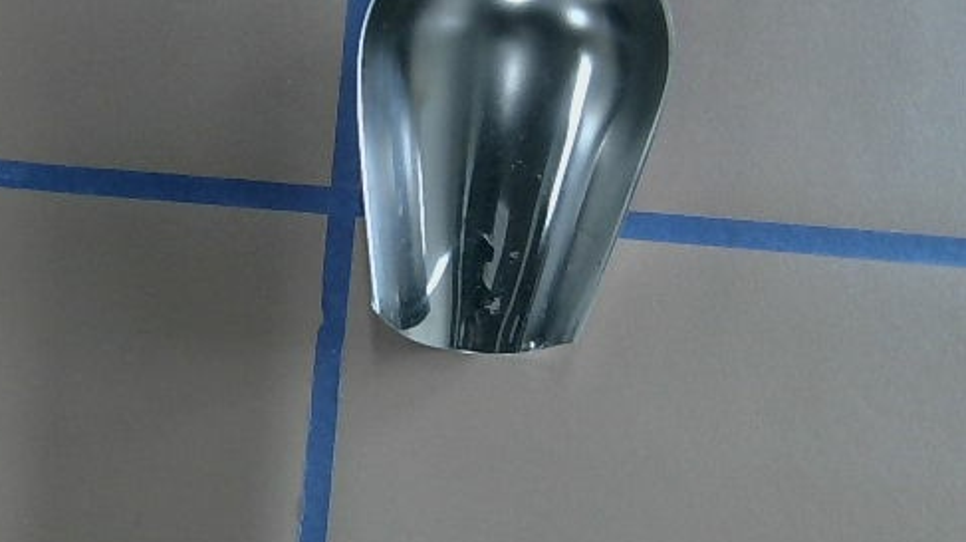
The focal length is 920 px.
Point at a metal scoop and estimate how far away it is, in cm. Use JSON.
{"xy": [516, 38], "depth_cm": 28.8}
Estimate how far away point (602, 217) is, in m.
0.298
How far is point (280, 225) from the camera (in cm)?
33.1
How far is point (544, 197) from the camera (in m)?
0.297
